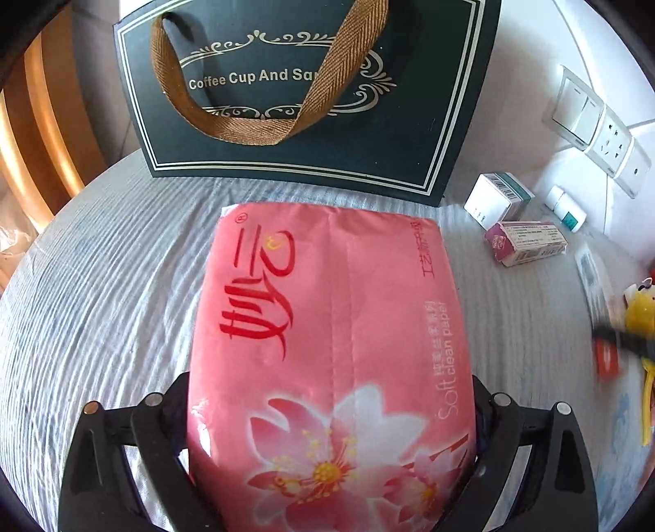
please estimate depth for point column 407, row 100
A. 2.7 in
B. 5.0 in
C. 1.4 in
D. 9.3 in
B.
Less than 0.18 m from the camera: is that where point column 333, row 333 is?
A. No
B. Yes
B.
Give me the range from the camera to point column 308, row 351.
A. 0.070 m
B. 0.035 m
A.
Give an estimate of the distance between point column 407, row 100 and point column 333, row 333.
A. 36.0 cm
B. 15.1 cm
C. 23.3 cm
B.
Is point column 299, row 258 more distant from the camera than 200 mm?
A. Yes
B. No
B.
